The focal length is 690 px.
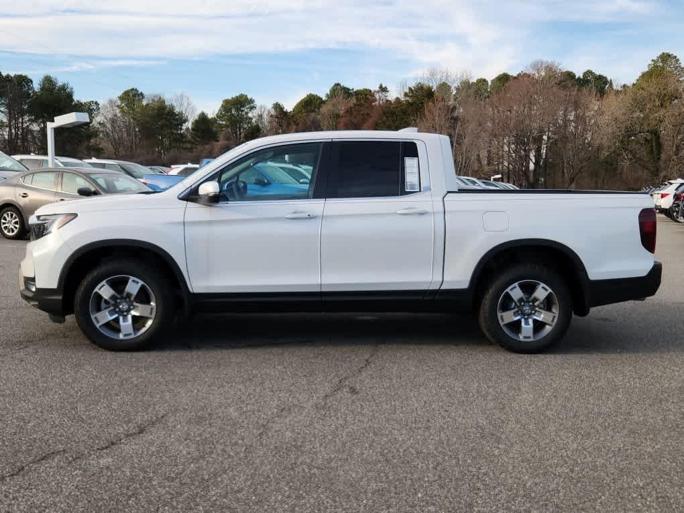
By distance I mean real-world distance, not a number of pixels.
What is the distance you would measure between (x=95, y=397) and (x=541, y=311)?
145 inches

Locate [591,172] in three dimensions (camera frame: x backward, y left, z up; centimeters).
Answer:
(-7156, -2585, 867)

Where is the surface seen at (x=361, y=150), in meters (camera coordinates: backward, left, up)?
(-6.06, -0.17, 0.93)

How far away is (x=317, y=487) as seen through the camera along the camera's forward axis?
341 centimetres

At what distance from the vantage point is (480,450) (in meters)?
3.87

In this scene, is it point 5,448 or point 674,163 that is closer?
point 5,448

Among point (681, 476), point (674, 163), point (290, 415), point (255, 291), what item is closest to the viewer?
point (681, 476)

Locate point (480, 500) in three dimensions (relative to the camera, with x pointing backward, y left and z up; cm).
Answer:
(-329, -66, -116)

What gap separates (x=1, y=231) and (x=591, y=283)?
1362cm

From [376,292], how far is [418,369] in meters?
0.76

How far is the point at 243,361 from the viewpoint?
5758 millimetres

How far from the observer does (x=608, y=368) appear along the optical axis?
5.63 m

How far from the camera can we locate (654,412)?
454 centimetres

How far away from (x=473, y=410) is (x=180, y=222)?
115 inches

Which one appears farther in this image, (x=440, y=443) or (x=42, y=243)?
(x=42, y=243)

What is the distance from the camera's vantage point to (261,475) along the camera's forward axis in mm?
3533

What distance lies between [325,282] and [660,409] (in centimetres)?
271

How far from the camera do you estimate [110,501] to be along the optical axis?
10.7 ft

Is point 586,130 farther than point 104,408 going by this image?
Yes

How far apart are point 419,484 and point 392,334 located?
3.40 meters

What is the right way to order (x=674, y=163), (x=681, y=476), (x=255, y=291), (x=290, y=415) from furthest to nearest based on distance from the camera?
(x=674, y=163) → (x=255, y=291) → (x=290, y=415) → (x=681, y=476)

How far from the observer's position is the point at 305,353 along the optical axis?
6.03m

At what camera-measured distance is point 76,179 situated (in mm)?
14531
